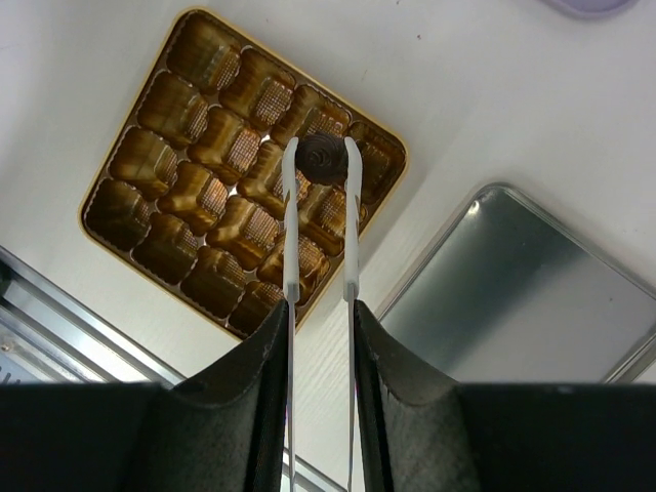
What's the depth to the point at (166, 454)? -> Approx. 3.8 centimeters
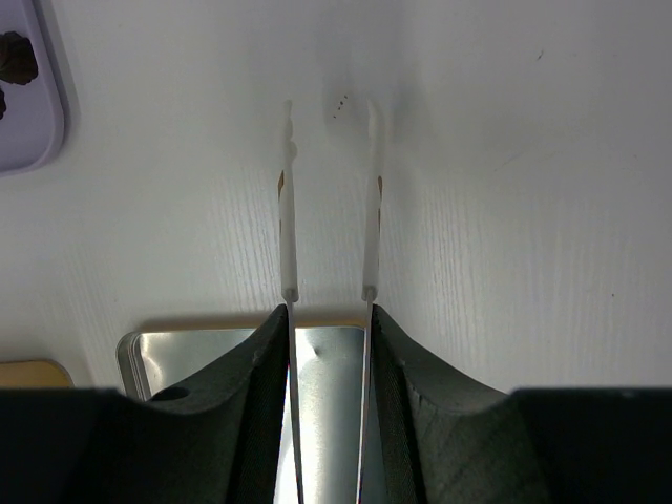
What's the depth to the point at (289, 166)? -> Approx. 24.0 centimeters
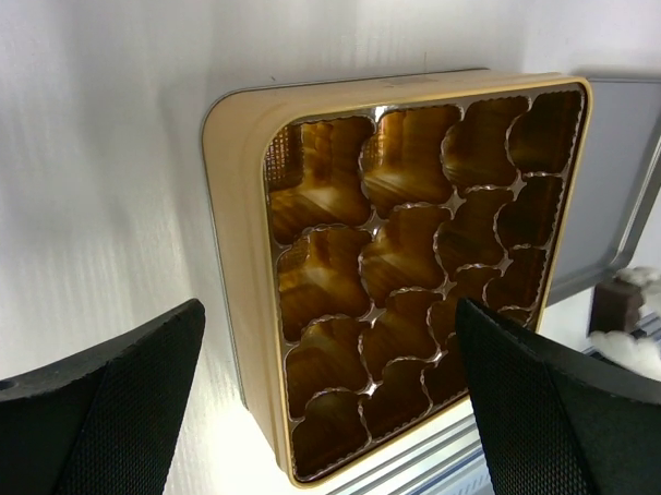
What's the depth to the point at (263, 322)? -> Approx. 17.2 centimeters
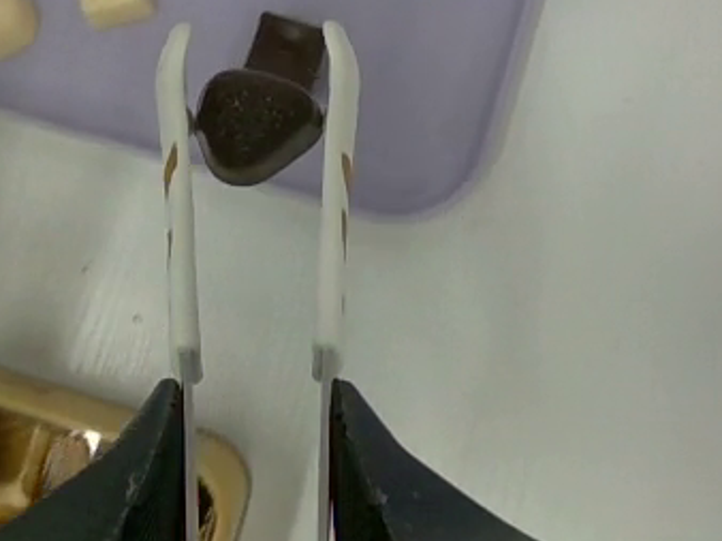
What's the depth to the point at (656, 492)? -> Approx. 31.1 centimeters
